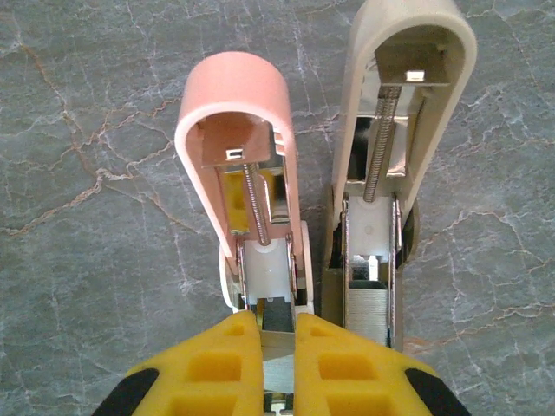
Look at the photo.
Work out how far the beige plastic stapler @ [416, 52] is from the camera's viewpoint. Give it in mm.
64 mm

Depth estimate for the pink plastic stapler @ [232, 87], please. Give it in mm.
61 mm

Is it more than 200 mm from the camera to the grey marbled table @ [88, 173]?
no

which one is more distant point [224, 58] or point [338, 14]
point [338, 14]

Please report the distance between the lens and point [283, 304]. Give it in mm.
103 mm

